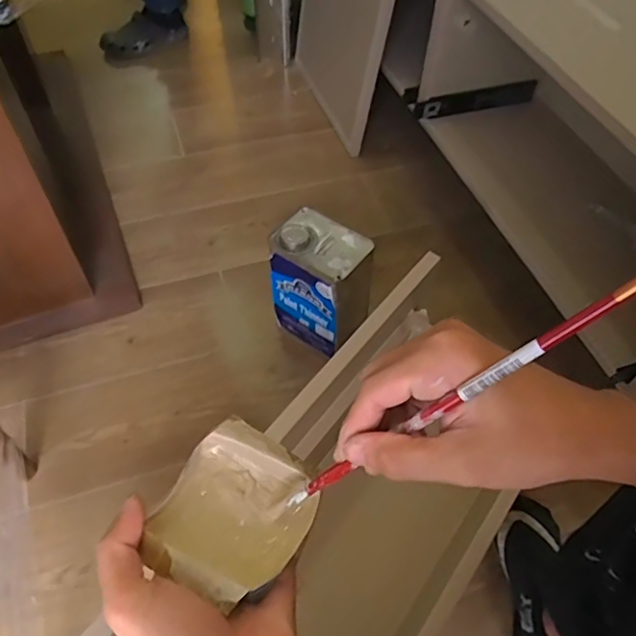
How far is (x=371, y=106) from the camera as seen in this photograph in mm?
1286

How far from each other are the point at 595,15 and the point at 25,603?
1.193 meters

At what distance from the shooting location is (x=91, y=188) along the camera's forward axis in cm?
131.4

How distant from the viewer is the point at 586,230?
1021 millimetres

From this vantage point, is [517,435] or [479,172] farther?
[479,172]

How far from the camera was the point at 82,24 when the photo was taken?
161.3cm

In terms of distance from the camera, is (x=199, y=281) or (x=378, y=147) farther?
(x=378, y=147)

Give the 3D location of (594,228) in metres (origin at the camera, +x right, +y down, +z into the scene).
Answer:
(0.508, -0.165, 1.013)

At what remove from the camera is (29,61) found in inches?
54.33

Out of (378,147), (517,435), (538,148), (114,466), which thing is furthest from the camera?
(378,147)

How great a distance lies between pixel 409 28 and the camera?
1.133m

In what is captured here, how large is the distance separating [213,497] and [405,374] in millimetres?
155

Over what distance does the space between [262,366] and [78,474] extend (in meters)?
0.355

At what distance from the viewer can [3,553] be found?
2.383 feet

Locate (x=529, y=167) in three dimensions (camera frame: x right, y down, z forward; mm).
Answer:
(429, -305, 1116)

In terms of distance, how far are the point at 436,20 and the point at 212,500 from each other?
3.258ft

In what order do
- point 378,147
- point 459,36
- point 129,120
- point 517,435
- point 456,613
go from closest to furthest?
point 517,435
point 456,613
point 459,36
point 378,147
point 129,120

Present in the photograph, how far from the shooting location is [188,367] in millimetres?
1025

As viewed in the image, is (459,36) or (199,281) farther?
(199,281)

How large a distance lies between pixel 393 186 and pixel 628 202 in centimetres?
50.5

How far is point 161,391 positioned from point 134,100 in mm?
942

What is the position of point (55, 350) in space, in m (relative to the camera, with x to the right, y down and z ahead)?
(-0.496, 0.061, 1.040)

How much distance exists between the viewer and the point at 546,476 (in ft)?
0.851
